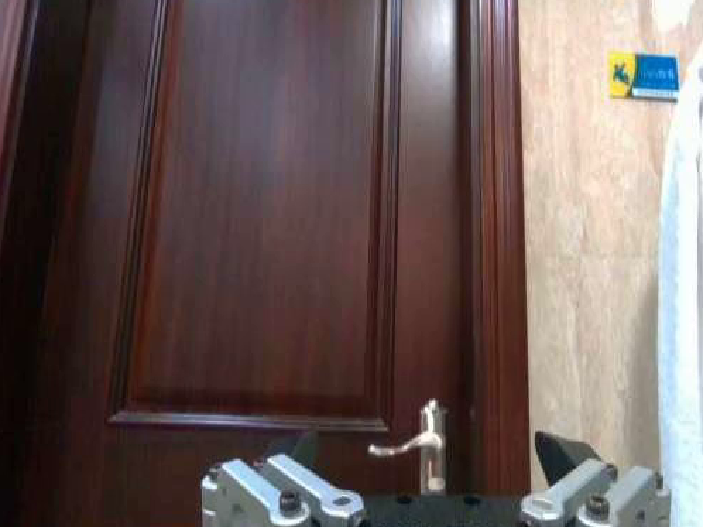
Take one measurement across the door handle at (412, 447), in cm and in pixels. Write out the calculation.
Physical span ~ 12.2 cm
Opposite edges: (369, 447), (445, 447)
Span in pixels = 445 - 369 = 76 px
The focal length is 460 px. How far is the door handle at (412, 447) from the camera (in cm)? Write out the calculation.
Distance = focal length * physical span / span in pixels = 460 * 12.2 / 76 = 73.8 cm
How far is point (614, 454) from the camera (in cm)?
66.7
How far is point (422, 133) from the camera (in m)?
0.835
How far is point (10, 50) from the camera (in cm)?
68.4
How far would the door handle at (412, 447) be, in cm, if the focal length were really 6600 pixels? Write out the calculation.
Distance = focal length * physical span / span in pixels = 6600 * 12.2 / 76 = 1059.5 cm
